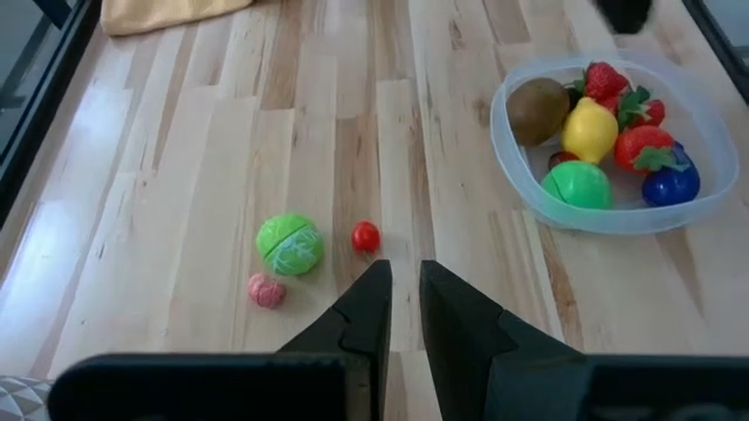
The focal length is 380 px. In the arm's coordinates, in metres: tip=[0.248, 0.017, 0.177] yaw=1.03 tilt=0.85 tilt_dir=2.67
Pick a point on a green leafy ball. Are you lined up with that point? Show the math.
Green leafy ball: at (289, 239)
Going straight down, the gripper lands at: (413, 364)
Gap right in the picture ≈ -0.087 m
Gap up in the picture ≈ 0.083 m
Picture right, in the arm's axes = (cos(yaw), sin(yaw)) = (cos(1.03), sin(1.03)) = (0.515, 0.857)
Picture up, in the arm's axes = (-sin(yaw), cos(yaw)) = (-0.857, 0.515)
Move = gap right × picture right + gap up × picture up = -0.087 × (0.515, 0.857) + 0.083 × (-0.857, 0.515) = (-0.116, -0.032) m
Target = tip + move = (0.248, 0.017) + (-0.116, -0.032) = (0.132, -0.015) m
Distance to move = √((-0.116)² + (-0.032)²) = 0.120 m
Lined up (within 0.02 m)? 0.120 ≥ 0.02, so no
